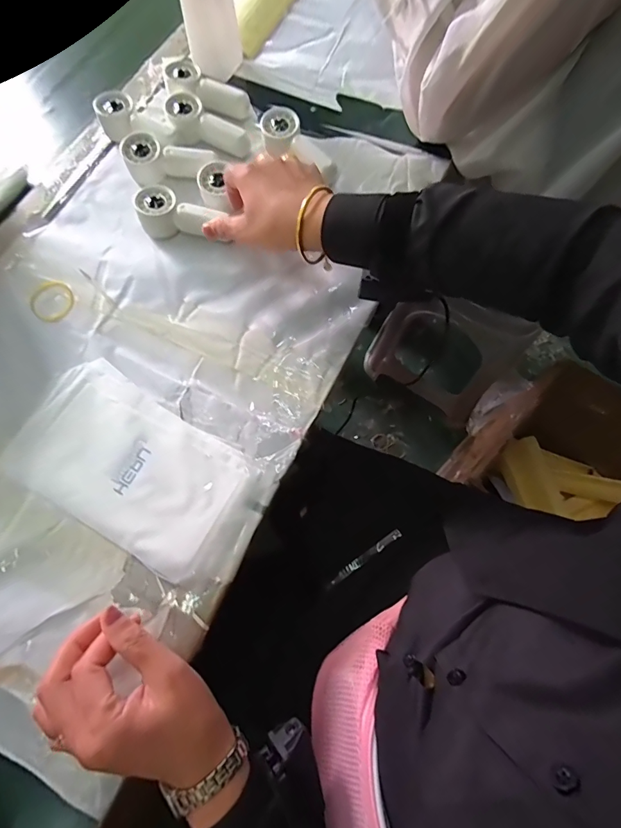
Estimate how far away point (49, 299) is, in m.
0.44
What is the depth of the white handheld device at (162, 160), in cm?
48.1
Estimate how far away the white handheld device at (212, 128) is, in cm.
49.9
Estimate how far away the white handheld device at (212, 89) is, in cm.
51.9
